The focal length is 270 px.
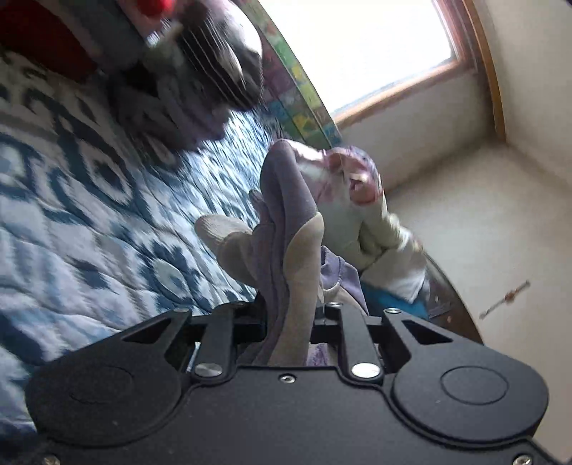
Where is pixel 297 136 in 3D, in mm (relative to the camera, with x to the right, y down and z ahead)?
(70, -682, 1850)

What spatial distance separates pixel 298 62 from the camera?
1.497 m

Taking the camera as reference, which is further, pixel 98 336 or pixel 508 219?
pixel 508 219

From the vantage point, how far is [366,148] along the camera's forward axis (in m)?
1.971

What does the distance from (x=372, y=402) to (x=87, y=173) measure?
1.009 feet

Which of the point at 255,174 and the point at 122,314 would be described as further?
the point at 255,174

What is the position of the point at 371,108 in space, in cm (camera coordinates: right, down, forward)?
(61.9, -90.8, 177.0)

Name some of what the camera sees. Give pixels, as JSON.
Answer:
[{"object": "ribbed grey cuff", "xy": [222, 232]}]

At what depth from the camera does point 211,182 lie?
20.20 inches

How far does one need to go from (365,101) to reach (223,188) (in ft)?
5.494

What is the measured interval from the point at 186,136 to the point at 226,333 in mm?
409

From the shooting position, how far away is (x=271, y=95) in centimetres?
165.4

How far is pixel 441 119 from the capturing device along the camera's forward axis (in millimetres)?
1833

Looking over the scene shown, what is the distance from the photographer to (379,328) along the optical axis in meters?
0.090

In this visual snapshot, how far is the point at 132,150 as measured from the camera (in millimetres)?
315

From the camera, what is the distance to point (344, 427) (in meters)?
0.043

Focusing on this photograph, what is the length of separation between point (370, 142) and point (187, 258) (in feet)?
6.317

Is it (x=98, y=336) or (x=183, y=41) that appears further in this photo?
(x=183, y=41)
